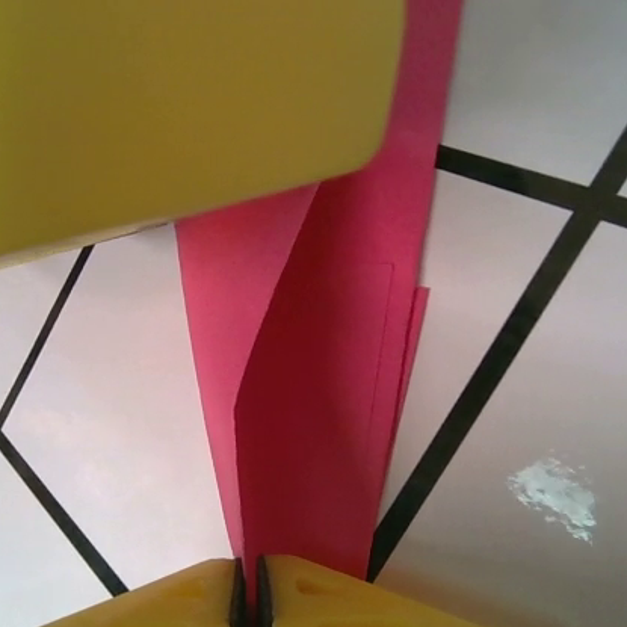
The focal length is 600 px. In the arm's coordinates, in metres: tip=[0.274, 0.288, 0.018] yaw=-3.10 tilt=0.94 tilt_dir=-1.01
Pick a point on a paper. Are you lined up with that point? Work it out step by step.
Paper: at (305, 301)
Where the gripper would land if lowered straight down: (282, 586)
Error right in the picture: about 0.010 m
Error up in the picture: about 0.048 m
Picture right, in the arm's axes = (cos(yaw), sin(yaw)) = (cos(-3.10), sin(-3.10)) = (-0.999, -0.042)
Picture up, in the arm's axes = (-sin(yaw), cos(yaw)) = (0.042, -0.999)
Move = error right * picture right + error up * picture up = 0.010 * (-0.999, -0.042) + 0.048 * (0.042, -0.999) = (-0.008, -0.048) m
Target = tip + move = (0.274, 0.288) + (-0.008, -0.048) = (0.266, 0.240) m
Length of the move = sqrt((-0.008)^2 + (-0.048)^2) = 0.049 m
Lined up (within 0.02 m)? 0.049 >= 0.02, so no
